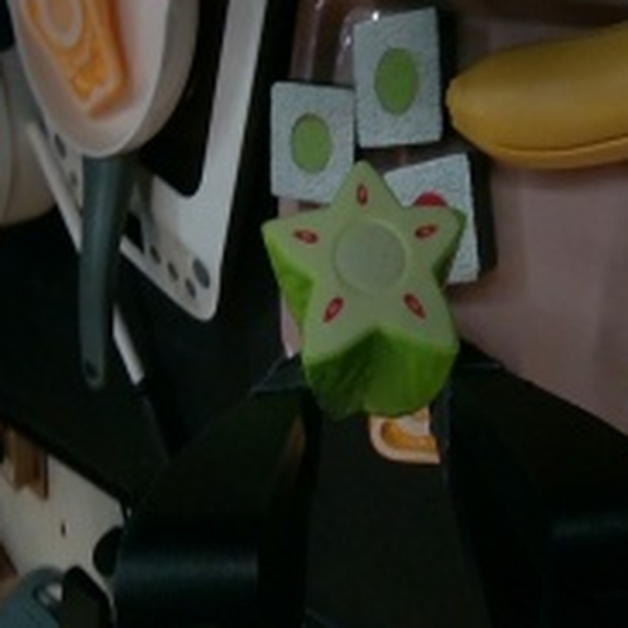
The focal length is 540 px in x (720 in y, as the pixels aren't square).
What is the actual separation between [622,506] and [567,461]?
0.010 m

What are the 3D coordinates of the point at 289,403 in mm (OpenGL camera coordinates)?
(-5, -13, -107)

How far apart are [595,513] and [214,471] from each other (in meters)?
0.056

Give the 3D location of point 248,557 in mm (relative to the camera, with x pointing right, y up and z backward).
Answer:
(-9, -24, -72)

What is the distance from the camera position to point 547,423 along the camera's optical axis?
0.090 meters

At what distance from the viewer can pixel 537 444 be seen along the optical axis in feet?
0.278

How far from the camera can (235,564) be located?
0.072 meters

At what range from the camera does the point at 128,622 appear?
7.3 centimetres

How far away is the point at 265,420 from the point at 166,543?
0.031m

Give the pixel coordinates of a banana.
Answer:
[612,77]

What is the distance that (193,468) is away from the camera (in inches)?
3.47

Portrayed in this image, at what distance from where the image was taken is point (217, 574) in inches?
2.84

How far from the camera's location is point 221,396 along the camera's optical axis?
0.371m

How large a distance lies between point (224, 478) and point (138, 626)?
1.9 centimetres

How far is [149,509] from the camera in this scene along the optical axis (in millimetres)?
79
